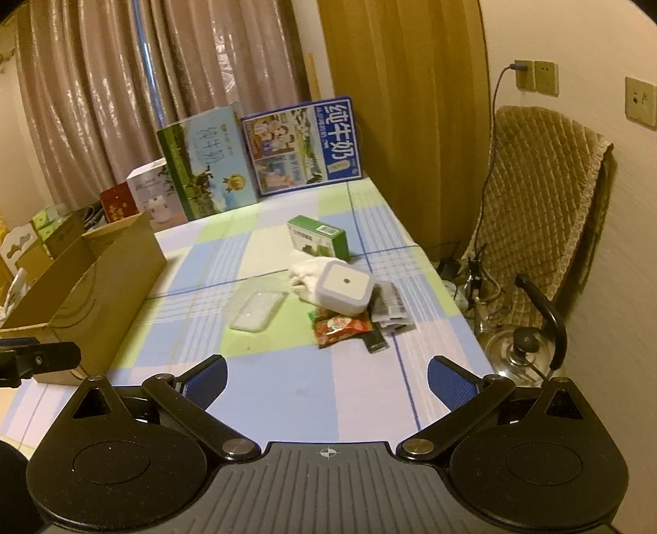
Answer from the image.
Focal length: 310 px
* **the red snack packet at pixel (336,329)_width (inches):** 1.2
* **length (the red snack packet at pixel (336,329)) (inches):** 2.7
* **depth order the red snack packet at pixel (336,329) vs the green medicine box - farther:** green medicine box
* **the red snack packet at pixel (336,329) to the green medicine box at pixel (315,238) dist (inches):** 7.1
